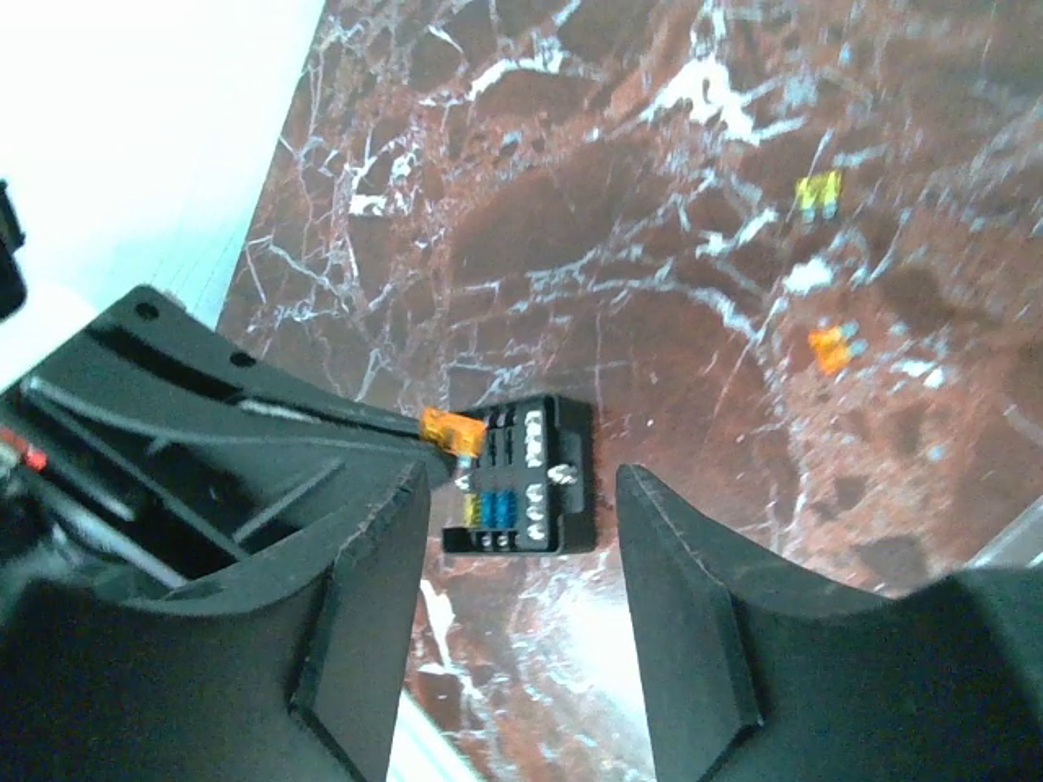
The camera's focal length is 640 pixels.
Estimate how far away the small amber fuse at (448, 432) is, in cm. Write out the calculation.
Physical size ≈ 1.9 cm
Edge pixels: (420, 425), (482, 441)
Size in pixels = √((482 - 420)² + (441 - 425)²) = 64 px
Depth = focal length × physical size / size in pixels = 640 × 1.9 / 64 = 19.0 cm
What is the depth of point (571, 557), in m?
0.350
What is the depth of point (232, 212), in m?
0.685
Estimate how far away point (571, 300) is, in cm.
37.9
